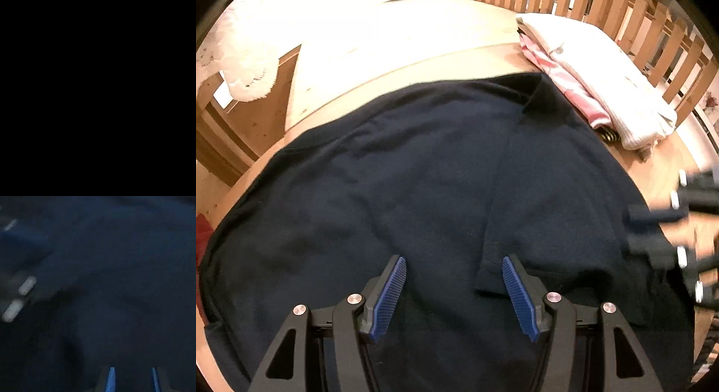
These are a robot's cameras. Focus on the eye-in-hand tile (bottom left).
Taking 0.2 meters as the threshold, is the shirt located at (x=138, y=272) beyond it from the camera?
nope
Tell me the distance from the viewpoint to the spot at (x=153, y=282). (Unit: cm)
13.9
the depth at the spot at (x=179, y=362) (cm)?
10.8
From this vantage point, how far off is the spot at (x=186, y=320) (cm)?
12.1
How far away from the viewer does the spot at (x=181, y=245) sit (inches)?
5.9
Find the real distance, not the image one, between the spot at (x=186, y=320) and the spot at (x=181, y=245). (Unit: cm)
5.8
